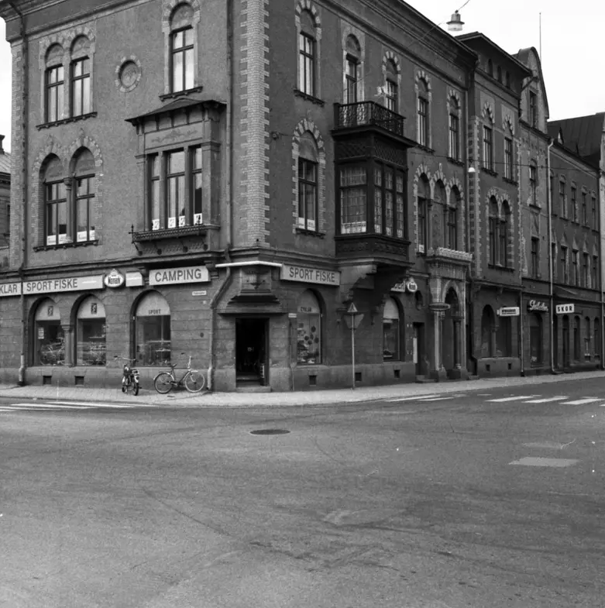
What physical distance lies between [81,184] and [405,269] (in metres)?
12.9

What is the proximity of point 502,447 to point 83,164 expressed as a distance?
24.1m

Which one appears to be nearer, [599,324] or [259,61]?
[259,61]

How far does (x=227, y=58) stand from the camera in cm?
2828

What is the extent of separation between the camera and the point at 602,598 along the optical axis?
5.14m

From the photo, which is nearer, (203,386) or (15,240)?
(203,386)

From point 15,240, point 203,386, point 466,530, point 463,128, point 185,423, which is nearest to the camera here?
point 466,530

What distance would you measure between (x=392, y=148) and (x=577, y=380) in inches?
619

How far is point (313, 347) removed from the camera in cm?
2945

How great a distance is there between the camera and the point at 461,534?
6839mm

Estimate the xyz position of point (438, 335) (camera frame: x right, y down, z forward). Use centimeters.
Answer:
(601, 140, 3706)

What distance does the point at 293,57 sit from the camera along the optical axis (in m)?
29.4

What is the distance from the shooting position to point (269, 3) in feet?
92.7

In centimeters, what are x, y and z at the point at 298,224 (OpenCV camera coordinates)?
(-14, -274, 2924)

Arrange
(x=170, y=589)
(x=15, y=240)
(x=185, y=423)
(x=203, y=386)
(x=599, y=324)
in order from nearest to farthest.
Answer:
(x=170, y=589)
(x=185, y=423)
(x=203, y=386)
(x=15, y=240)
(x=599, y=324)

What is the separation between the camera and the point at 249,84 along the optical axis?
91.0 ft

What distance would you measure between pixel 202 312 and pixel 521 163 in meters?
26.8

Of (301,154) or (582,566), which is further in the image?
(301,154)

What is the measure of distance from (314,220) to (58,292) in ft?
34.1

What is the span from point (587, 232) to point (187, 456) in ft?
175

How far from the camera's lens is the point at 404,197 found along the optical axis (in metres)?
33.2

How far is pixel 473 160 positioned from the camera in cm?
4184

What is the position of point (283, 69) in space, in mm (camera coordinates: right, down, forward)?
(-663, -8009, 28879)
